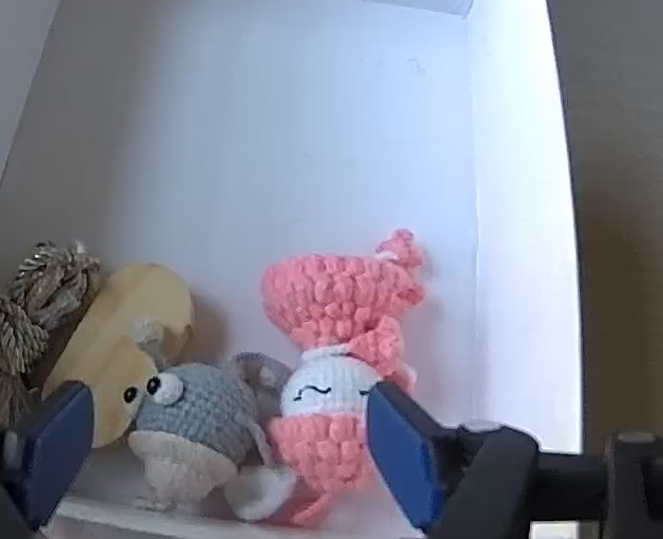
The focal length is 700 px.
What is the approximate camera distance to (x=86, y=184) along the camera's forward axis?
0.34m

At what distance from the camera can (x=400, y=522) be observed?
288mm

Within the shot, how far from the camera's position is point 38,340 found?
0.28 m

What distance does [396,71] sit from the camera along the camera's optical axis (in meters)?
0.38

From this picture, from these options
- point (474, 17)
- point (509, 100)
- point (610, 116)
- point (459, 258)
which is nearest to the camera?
point (509, 100)

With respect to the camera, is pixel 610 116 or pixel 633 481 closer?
pixel 633 481

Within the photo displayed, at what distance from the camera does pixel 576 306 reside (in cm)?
21.9

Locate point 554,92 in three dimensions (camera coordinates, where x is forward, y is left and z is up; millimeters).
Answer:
(250, -86, 65)

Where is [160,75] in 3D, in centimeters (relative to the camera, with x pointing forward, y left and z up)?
(37.1, 9.4, 10.8)

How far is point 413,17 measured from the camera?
1.308 ft

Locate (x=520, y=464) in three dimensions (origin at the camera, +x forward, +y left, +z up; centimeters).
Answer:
(8.6, -2.5, -2.5)

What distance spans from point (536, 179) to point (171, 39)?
0.23m

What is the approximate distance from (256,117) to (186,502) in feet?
0.66

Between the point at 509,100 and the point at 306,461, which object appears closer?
the point at 306,461

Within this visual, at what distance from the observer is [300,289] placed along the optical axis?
0.29 metres

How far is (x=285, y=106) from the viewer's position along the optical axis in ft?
1.21

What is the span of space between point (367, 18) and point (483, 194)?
131 mm

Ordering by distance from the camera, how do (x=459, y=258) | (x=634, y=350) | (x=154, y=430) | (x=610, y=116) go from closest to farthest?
(x=154, y=430), (x=459, y=258), (x=634, y=350), (x=610, y=116)

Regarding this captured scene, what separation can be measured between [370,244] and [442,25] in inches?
5.97

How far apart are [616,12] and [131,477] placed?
0.61 meters

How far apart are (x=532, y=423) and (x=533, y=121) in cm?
12.0

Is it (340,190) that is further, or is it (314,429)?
(340,190)

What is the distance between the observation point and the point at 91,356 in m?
0.29
